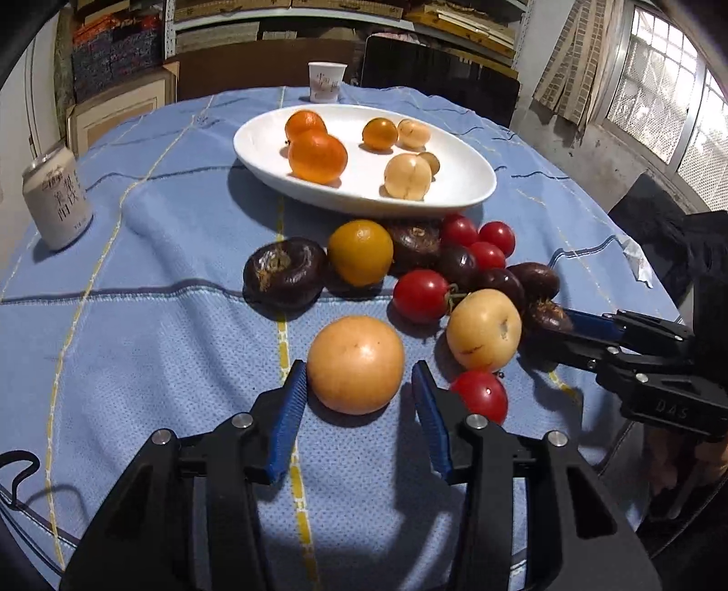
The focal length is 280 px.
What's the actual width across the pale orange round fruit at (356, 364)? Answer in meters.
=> 0.040 m wide.
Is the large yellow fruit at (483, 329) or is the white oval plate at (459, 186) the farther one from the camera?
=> The white oval plate sits farther back.
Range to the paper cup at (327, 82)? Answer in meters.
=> It's 0.395 m away.
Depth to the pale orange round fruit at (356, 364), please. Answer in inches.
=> 4.1 in from the camera.
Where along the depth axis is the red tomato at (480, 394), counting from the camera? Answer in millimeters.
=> 104 mm or so.
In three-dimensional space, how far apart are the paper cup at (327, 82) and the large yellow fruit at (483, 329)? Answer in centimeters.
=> It's about 50.7 cm.
